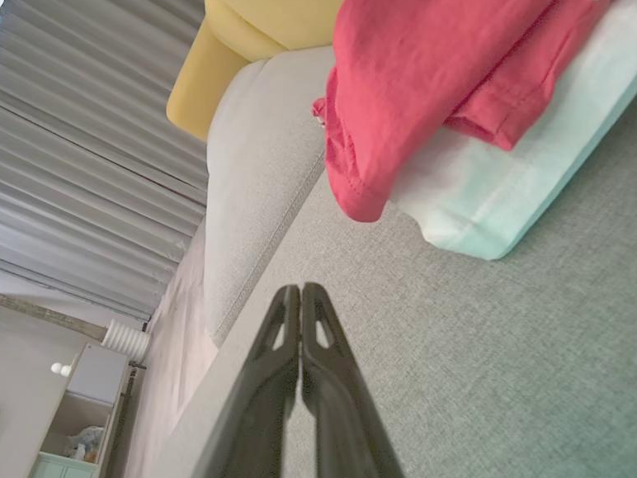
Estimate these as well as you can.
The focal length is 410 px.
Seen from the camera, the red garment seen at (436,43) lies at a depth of 17.1 centimeters.
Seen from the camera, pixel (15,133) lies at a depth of 316.9 centimeters.
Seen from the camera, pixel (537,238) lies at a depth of 15.9 centimeters.
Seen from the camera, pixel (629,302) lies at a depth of 12.4 centimeters.
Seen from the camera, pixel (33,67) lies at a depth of 305.9 centimeters.
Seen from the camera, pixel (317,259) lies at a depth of 30.5 centimeters.
